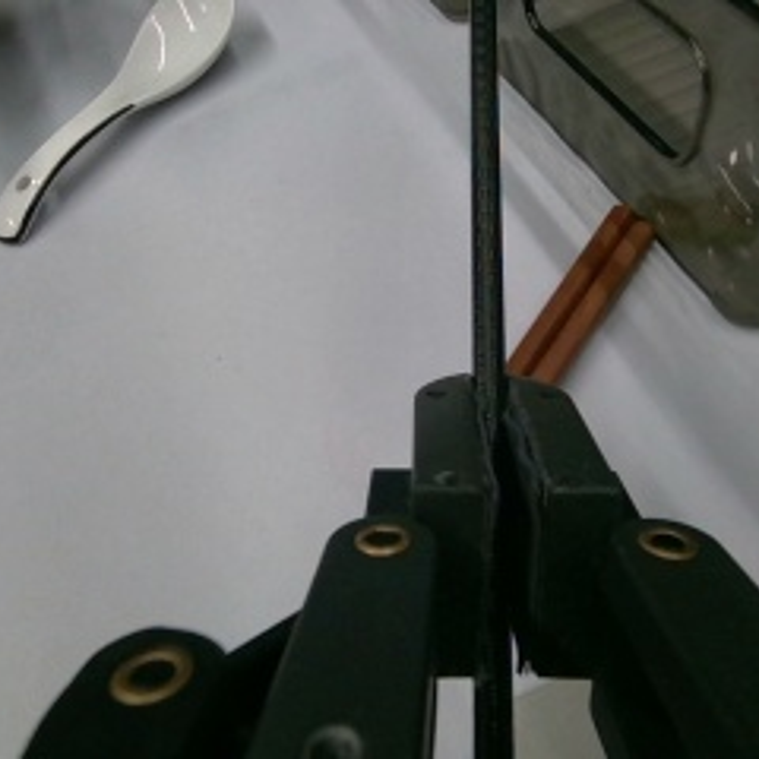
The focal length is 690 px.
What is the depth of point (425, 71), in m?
0.260
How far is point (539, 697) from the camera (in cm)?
13.2
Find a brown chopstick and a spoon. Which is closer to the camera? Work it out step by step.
Brown chopstick: pixel (592, 286), depth ≈ 18.8 cm
Spoon: pixel (178, 49), depth ≈ 26.8 cm
Compare the depths: 18.8 < 26.8
Closer to the camera: brown chopstick
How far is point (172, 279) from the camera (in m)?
0.221
